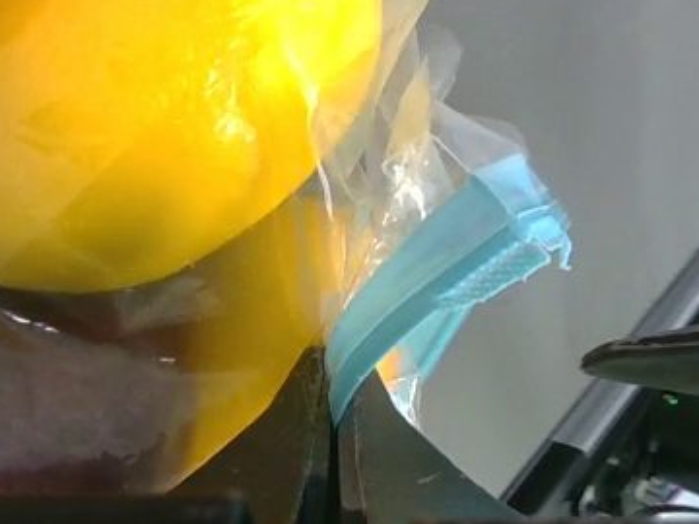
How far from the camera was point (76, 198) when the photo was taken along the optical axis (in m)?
0.104

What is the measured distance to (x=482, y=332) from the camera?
31.9 cm

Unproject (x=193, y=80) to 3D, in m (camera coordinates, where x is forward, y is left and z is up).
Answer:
(0.102, 0.021, 0.024)

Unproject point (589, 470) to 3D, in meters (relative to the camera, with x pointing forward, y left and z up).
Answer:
(0.430, -0.135, -0.118)

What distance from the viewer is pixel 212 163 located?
0.106 meters

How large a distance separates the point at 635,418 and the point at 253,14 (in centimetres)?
42.1

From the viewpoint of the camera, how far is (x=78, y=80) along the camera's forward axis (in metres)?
0.099

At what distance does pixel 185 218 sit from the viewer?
0.108 metres

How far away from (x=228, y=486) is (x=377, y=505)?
0.056ft

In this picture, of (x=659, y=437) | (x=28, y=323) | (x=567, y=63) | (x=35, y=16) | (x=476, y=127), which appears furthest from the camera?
(x=659, y=437)

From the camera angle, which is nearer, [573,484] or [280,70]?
[280,70]

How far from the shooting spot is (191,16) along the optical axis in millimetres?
101

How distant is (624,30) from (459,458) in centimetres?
20.9

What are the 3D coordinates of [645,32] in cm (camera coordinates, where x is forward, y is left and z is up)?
(36.8, -14.2, 11.1)

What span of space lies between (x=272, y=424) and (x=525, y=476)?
313 millimetres

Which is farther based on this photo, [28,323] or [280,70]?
[28,323]

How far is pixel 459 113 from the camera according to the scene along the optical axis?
270 millimetres

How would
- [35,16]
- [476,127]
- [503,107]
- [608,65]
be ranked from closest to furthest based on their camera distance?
[35,16], [476,127], [503,107], [608,65]

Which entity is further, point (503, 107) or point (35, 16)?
point (503, 107)

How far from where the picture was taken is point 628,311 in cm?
43.6

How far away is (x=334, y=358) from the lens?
114mm

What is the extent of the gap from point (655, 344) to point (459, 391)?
0.141m
